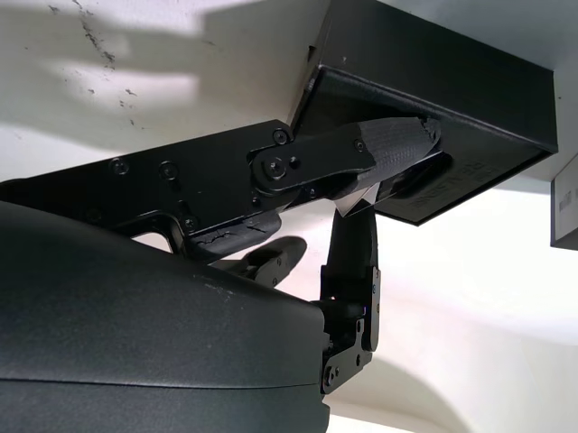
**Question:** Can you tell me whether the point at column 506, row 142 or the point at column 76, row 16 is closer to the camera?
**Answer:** the point at column 506, row 142

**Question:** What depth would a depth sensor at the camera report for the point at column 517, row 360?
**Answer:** approx. 38.8 inches

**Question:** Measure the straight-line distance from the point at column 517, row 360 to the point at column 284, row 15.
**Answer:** approx. 45.6 inches

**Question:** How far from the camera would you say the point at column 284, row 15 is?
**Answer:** approx. 5.3 inches

